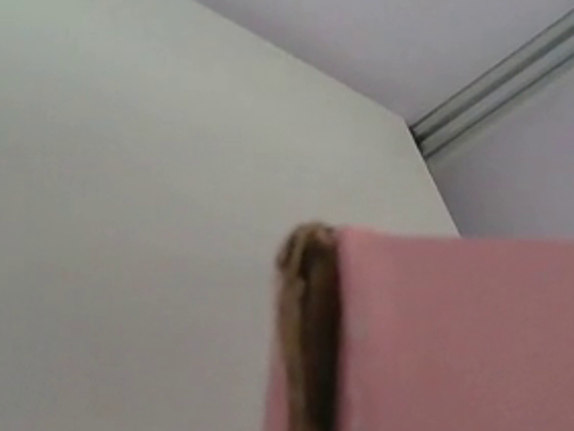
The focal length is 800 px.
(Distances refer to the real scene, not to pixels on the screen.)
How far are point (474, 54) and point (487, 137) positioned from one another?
10.4 centimetres

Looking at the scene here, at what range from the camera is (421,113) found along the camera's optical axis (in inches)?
32.84

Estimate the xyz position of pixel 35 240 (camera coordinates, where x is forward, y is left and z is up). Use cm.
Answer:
(32.9, 10.2, -1.1)

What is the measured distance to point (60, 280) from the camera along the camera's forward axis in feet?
1.07

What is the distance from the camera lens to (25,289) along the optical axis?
1.011 feet

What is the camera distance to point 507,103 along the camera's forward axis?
0.83 metres

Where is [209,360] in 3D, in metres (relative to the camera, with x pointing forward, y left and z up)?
(0.368, 0.036, -0.068)

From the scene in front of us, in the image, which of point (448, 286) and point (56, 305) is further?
point (56, 305)

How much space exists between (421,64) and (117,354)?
0.51 meters

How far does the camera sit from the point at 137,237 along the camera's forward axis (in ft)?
1.25

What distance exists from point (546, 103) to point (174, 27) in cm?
42.7

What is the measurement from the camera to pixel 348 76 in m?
0.73

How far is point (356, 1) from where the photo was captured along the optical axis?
2.112 feet

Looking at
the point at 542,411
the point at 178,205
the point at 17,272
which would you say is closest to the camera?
the point at 542,411

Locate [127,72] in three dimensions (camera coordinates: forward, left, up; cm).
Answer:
(46.1, 8.8, 7.8)

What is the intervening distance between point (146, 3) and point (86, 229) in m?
0.22

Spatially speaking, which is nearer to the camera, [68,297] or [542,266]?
[542,266]

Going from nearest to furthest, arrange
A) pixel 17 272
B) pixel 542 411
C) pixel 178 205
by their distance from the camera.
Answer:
1. pixel 542 411
2. pixel 17 272
3. pixel 178 205

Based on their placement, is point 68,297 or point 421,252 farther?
point 68,297

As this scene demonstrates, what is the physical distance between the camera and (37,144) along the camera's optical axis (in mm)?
365

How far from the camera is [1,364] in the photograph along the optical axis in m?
0.28

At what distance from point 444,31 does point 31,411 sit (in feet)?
1.81
